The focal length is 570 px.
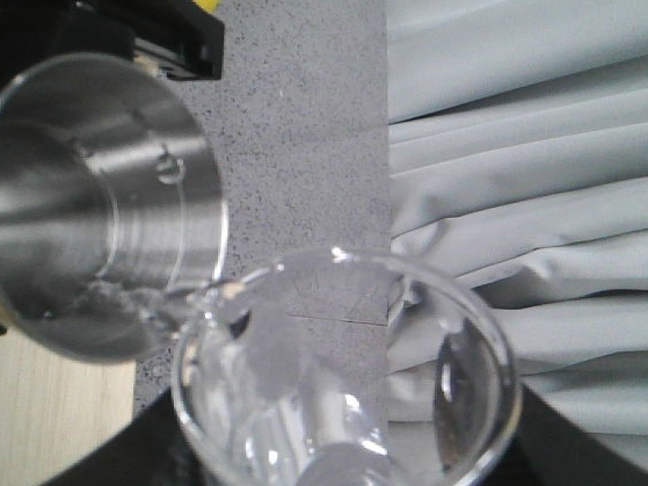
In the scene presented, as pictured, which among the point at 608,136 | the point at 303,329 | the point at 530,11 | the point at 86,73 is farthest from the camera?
the point at 530,11

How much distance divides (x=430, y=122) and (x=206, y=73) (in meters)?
0.412

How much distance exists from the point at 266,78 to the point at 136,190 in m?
0.296

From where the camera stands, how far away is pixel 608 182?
473mm

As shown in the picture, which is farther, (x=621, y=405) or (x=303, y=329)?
(x=621, y=405)

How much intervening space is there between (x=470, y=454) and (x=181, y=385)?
45mm

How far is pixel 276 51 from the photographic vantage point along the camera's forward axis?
0.397 m

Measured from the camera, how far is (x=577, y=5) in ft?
1.619

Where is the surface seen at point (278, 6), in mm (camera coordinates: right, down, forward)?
(-32, -170, 406)

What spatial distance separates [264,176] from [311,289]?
276mm

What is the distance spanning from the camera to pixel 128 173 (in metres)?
0.103

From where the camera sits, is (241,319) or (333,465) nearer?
(241,319)

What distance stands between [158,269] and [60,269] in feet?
0.052

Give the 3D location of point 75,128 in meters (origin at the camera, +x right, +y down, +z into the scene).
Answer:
(-0.042, -0.020, 0.099)

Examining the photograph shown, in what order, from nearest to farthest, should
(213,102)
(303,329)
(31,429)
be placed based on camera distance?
(303,329) → (31,429) → (213,102)

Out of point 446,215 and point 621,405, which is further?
point 446,215

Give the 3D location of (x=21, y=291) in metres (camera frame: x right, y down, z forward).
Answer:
(-0.048, 0.008, 0.094)

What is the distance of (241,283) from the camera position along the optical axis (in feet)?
0.313

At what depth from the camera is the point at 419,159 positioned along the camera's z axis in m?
0.549

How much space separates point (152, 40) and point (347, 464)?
0.405 feet

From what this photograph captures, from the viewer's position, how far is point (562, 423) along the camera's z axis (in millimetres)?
80

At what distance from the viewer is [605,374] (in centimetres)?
44.6

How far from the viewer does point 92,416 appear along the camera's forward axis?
0.222 meters
